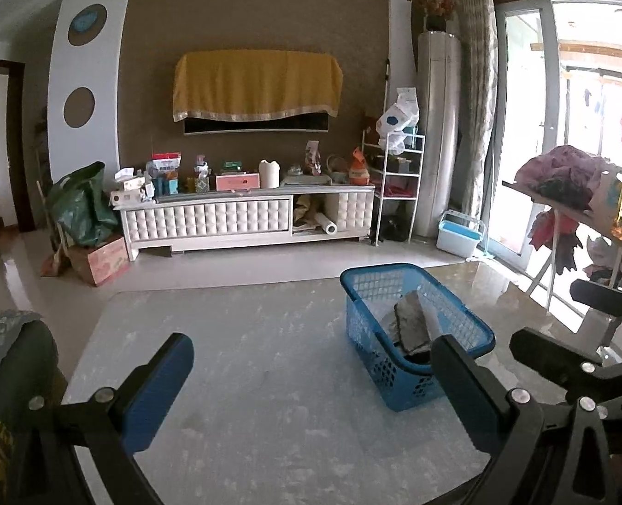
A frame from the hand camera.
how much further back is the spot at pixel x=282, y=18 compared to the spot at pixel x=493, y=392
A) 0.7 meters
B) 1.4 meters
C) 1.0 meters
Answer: B) 1.4 meters
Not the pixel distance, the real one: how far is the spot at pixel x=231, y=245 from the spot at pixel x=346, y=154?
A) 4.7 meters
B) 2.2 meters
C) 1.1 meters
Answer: C) 1.1 meters
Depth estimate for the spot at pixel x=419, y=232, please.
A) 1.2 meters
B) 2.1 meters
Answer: B) 2.1 meters
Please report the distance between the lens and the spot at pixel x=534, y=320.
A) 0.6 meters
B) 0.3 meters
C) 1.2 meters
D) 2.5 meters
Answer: A) 0.6 meters
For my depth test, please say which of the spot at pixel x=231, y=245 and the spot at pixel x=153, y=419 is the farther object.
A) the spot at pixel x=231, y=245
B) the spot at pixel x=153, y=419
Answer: A) the spot at pixel x=231, y=245
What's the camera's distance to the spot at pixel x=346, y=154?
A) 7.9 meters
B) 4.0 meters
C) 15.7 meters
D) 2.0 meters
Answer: D) 2.0 meters
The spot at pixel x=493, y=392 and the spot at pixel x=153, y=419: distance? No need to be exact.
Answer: 0.1 meters
